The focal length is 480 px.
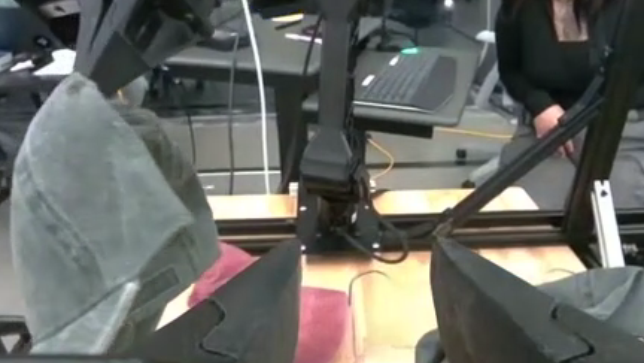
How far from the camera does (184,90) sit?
3.600 metres

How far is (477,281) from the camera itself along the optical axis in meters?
0.082

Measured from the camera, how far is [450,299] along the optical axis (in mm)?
92

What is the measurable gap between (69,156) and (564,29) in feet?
4.668

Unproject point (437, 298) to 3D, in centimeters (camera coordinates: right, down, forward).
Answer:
(2.4, 2.4, 10.0)

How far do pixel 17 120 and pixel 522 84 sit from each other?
2.789m

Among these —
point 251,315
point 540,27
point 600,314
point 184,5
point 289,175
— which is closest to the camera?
point 251,315

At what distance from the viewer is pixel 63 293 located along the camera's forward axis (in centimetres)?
20.9

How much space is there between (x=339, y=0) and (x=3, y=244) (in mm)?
2226

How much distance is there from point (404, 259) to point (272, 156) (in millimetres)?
652

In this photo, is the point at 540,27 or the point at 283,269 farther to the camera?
the point at 540,27

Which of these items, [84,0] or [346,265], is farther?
[346,265]

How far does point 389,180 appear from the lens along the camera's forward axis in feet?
9.088

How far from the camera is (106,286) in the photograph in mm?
204

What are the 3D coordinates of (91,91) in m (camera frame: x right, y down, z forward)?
(-0.106, -0.041, 0.221)

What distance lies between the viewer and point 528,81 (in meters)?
1.463

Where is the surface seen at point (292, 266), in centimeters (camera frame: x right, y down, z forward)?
(-0.5, 1.5, 8.7)

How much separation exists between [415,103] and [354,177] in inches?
17.24

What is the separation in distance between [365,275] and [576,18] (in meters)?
1.052

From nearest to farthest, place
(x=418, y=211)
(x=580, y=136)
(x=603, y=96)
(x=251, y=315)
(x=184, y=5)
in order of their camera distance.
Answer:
(x=251, y=315), (x=184, y=5), (x=603, y=96), (x=580, y=136), (x=418, y=211)

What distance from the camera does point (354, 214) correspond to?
714mm

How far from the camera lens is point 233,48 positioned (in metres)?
1.154

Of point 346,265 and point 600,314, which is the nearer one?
point 600,314
